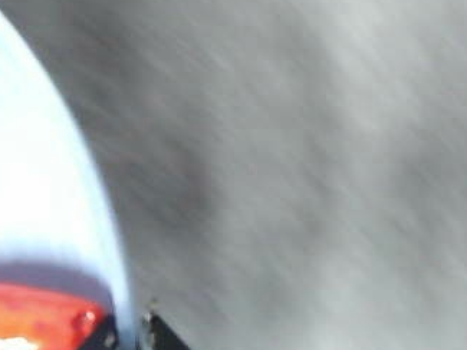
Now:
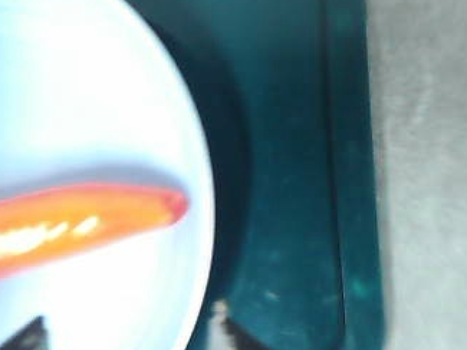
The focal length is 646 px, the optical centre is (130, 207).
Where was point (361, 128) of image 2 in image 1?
out of view
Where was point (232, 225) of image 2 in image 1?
out of view
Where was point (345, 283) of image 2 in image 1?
out of view
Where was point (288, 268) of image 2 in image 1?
out of view
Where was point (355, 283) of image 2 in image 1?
out of view
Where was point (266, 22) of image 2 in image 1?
out of view
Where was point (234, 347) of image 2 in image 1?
on the gripper
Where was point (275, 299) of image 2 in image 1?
out of view
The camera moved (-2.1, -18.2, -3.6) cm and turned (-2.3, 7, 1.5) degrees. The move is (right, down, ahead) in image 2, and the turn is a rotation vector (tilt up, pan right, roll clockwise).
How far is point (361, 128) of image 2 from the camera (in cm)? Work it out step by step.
Same point in image 1: out of view, so can't triangulate
Depth ≈ 20.5 cm
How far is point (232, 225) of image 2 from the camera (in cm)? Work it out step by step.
Same point in image 1: out of view, so can't triangulate
Depth ≈ 22.5 cm
